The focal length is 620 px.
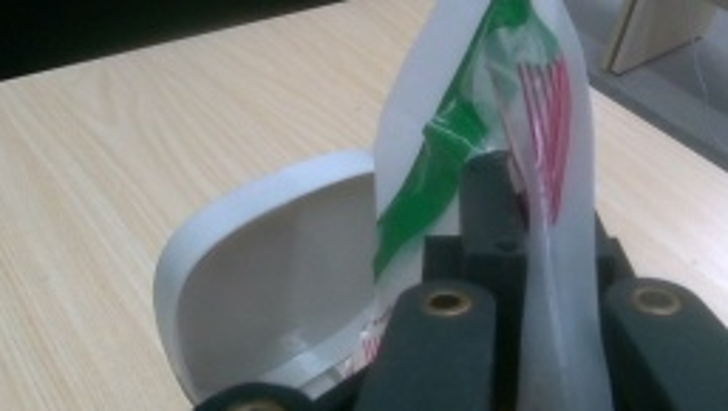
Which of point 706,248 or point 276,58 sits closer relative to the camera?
point 706,248

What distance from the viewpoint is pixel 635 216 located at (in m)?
0.414

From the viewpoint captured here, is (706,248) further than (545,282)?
Yes

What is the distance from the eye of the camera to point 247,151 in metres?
0.432

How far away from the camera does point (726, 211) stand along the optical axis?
42.6 cm

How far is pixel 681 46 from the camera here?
1.970m

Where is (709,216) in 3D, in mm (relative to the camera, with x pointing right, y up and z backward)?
(252, -9, -420)

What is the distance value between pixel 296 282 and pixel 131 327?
0.620 feet

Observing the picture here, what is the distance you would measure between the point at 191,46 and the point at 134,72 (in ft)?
0.170

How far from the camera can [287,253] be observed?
16.3 centimetres

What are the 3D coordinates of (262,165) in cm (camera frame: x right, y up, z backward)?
(-6.6, 2.7, -42.3)

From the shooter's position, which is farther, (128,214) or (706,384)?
(128,214)

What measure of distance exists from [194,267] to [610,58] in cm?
185.3

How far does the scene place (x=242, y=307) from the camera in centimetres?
16.6

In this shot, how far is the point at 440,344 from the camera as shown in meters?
0.064

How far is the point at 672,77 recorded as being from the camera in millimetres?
1883
